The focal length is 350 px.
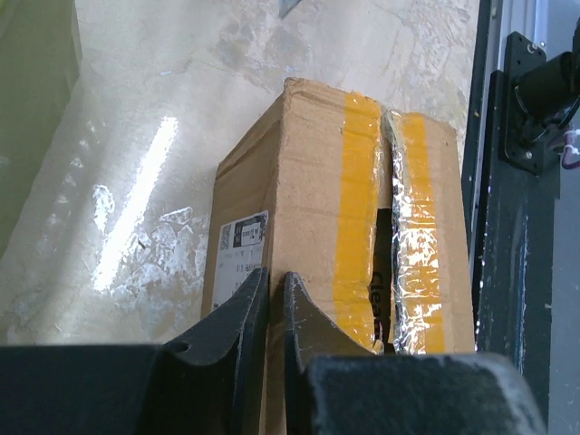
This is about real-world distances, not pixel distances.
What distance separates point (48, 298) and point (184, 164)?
13.0cm

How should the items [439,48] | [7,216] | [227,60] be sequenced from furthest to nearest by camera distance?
1. [439,48]
2. [227,60]
3. [7,216]

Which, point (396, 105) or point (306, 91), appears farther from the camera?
point (396, 105)

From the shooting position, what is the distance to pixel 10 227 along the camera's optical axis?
216mm

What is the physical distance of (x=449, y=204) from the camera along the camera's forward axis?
190 mm

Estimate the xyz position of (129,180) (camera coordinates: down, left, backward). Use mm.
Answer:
(-29, 123, -259)

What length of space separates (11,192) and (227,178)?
0.12 metres

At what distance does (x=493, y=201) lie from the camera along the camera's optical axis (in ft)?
1.35

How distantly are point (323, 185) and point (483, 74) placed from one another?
1.362 feet

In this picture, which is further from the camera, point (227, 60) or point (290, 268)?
point (227, 60)

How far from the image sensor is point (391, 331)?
0.16m

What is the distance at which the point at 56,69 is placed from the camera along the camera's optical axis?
0.19m

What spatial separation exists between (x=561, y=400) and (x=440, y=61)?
0.41 metres

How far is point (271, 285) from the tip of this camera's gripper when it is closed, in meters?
0.007

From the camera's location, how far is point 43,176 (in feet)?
0.78

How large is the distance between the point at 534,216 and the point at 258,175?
40.3 centimetres

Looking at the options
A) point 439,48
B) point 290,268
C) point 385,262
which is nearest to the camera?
point 290,268

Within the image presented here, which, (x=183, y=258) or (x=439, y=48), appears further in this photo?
(x=439, y=48)

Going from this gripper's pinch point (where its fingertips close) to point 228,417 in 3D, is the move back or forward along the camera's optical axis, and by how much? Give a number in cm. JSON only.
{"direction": "back", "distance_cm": 8.5}

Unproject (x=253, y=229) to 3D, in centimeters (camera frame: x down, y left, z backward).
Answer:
(0.5, 2.1, -17.2)

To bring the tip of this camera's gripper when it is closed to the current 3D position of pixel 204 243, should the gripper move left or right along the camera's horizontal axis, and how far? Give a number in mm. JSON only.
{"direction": "left", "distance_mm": 62}

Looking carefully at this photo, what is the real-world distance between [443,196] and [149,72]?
0.787ft

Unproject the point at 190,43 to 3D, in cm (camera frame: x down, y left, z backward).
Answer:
(-15.0, 8.9, -29.8)

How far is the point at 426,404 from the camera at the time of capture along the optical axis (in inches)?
1.21

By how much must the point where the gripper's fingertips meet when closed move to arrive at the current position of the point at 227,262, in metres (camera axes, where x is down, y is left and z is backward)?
(0.000, 0.031, -0.057)

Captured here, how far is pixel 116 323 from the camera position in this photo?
239mm

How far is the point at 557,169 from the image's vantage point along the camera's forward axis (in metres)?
0.47
